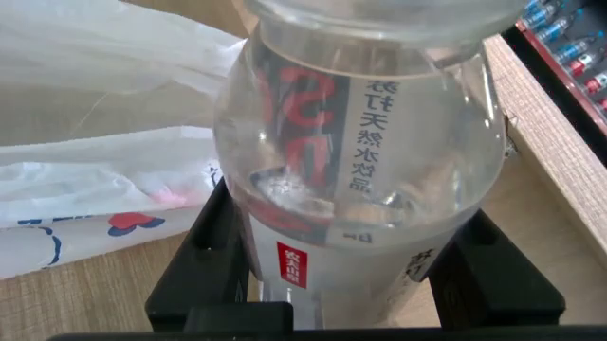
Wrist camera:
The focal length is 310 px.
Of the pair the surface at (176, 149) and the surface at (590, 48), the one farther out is the surface at (590, 48).
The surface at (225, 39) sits 27.7 centimetres from the camera.
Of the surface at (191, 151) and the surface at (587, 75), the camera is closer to the surface at (191, 151).
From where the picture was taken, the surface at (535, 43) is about 83.3 centimetres away.
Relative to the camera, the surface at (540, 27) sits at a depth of 83.0 centimetres.
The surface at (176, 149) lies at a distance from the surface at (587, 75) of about 104.4 centimetres.
